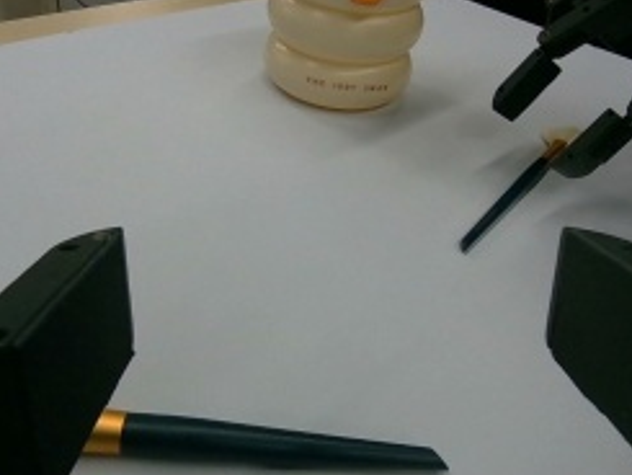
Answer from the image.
Question: distance from camera to the surface at <579, 241> (m)? Answer in a sentence.
Answer: The camera sees the surface at <579, 241> at a depth of 0.097 metres.

Question: The surface at <42, 419> — depth (m)? Answer in a sentence.
Answer: The surface at <42, 419> has a depth from the camera of 0.066 metres.

Question: depth from camera for the cream ringed holder at <349, 21>
Answer in m. Answer in a sentence.
Answer: The depth of the cream ringed holder at <349, 21> is 0.326 metres.

Question: How far is the surface at <323, 316> from where the picture was taken (m)? Answer in a sentence.
Answer: The surface at <323, 316> has a depth from the camera of 0.233 metres.

Question: What's the depth of the surface at <524, 468> in this frame (m)? Answer in a sentence.
Answer: The picture puts the surface at <524, 468> at a depth of 0.194 metres.

